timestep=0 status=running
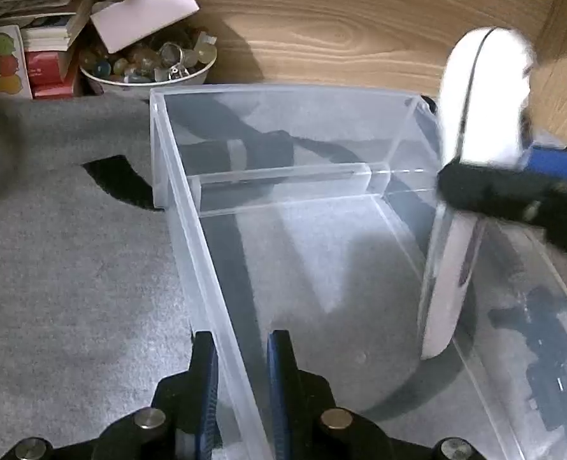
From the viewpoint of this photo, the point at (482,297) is 0.20 metres away.
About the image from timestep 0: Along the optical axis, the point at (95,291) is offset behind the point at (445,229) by 0.03 metres.
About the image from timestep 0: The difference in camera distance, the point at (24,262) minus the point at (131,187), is -0.05 metres.
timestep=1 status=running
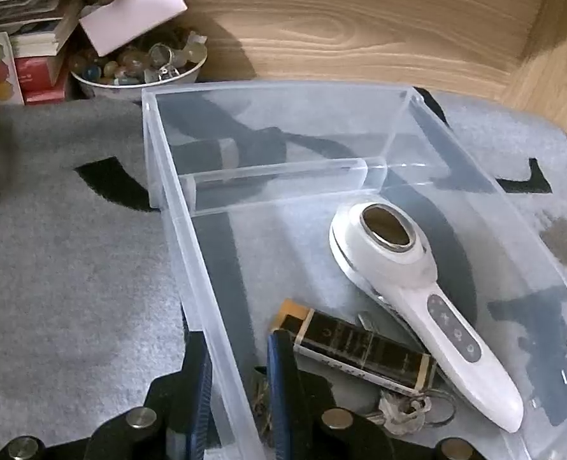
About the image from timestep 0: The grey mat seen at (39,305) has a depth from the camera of 0.16 metres.
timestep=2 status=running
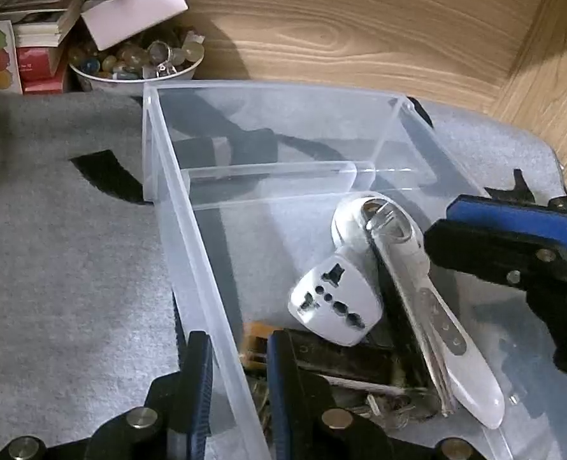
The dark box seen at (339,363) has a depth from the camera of 0.16 metres.
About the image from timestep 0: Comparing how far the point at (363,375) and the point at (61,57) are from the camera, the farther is the point at (61,57).
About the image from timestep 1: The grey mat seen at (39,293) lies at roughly 0.17 metres from the camera.
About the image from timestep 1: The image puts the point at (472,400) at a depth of 0.16 metres.
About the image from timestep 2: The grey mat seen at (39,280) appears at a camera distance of 0.17 metres.
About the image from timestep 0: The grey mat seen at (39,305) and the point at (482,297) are 0.24 metres apart.
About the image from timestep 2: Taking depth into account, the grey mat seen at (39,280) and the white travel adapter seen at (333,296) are 0.14 metres apart.
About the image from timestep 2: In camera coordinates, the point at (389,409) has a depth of 0.16 metres.
